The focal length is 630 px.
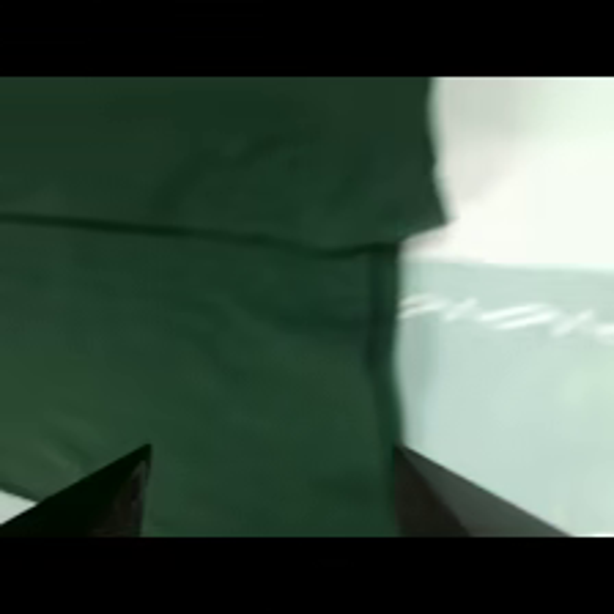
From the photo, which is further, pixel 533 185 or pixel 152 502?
pixel 152 502

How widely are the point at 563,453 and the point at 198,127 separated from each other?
0.193 metres

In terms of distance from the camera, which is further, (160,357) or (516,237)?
(160,357)

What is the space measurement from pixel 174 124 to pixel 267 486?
183 millimetres

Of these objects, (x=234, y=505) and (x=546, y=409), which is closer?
(x=546, y=409)

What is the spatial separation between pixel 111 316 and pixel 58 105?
10.0 centimetres

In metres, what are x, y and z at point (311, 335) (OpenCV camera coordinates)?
(0.019, -0.002, 0.271)

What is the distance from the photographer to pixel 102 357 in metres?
0.331

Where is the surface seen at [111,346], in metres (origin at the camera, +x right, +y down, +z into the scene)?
(-0.080, 0.003, 0.324)

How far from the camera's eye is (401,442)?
0.277 meters

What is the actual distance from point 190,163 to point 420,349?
12.0 centimetres

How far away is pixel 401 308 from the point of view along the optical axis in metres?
0.248

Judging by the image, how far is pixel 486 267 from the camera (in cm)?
22.8

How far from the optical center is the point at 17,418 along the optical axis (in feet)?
1.250

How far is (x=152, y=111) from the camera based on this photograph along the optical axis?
0.825ft

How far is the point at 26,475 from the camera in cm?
40.3

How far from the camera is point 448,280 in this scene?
0.236m

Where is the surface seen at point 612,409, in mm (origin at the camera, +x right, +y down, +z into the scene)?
(128, 25, 234)

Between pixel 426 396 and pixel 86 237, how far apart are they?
6.76 inches

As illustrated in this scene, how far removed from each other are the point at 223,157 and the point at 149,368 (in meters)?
0.121

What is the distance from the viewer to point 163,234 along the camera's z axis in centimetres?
27.8
